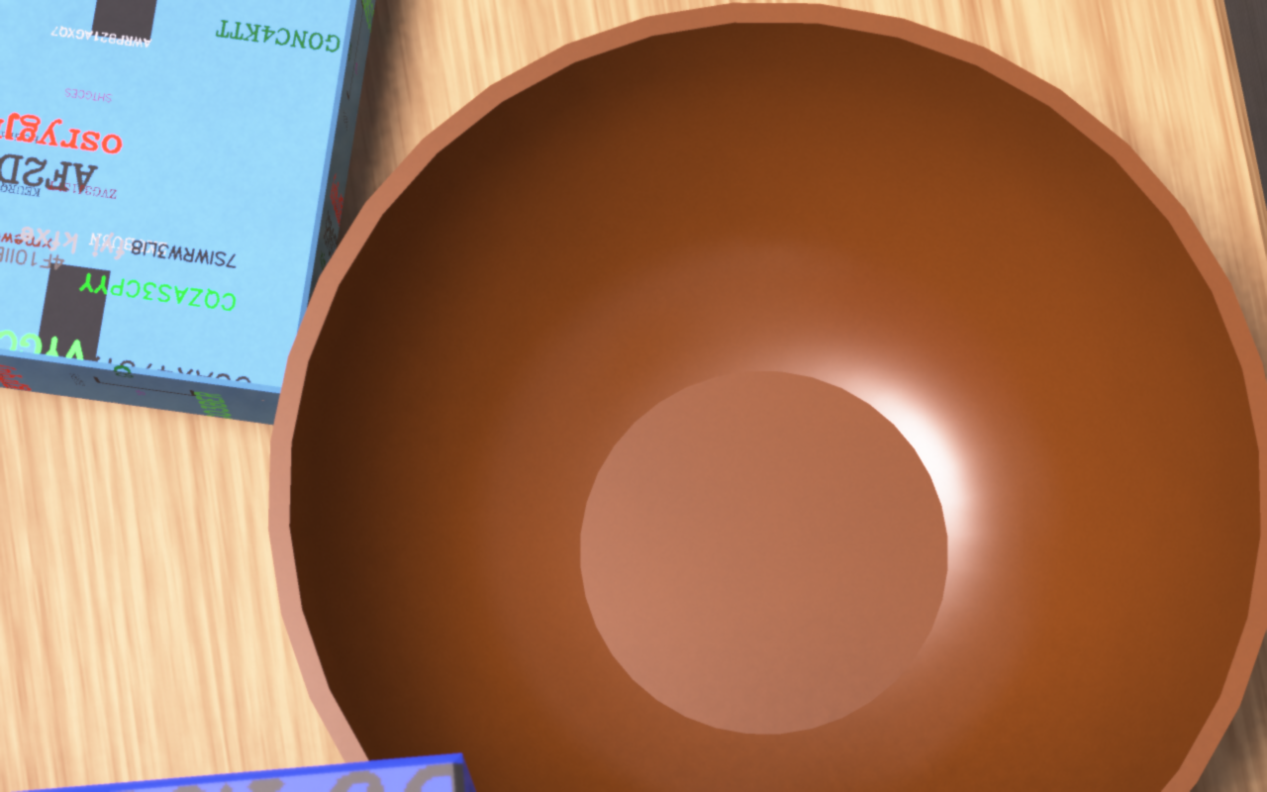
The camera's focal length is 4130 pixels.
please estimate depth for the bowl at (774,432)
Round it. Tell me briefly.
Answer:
The camera is 0.64 m from the bowl at (774,432).
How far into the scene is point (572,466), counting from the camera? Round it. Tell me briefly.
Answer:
0.64 m.
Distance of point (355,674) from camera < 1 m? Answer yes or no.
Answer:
yes
